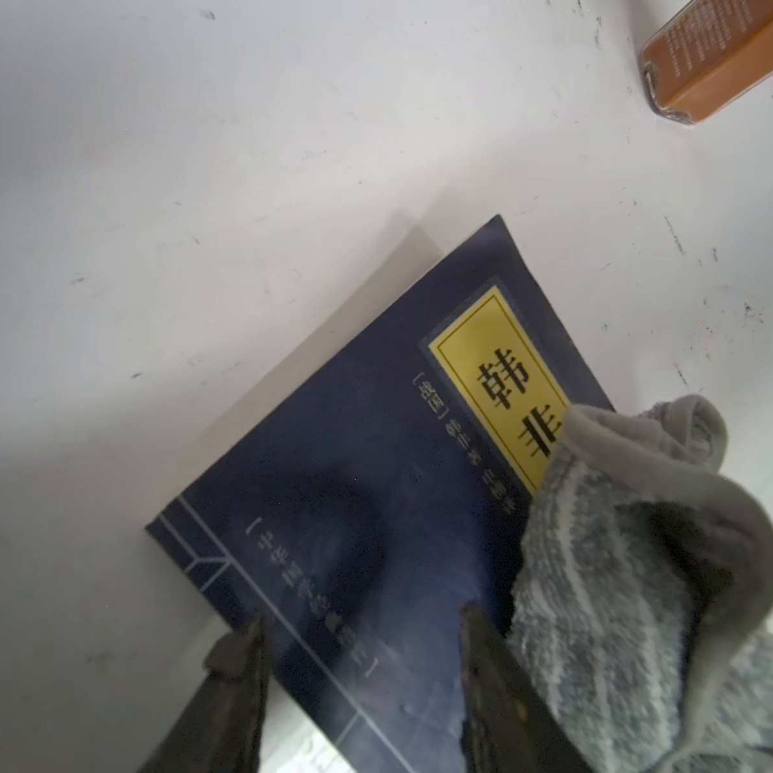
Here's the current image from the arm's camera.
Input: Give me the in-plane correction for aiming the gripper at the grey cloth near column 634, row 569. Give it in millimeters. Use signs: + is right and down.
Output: (63, -7)
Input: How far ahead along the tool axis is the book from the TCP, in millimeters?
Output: 31
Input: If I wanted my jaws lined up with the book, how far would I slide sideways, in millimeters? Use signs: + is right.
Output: -4
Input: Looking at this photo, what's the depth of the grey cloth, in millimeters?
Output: 100
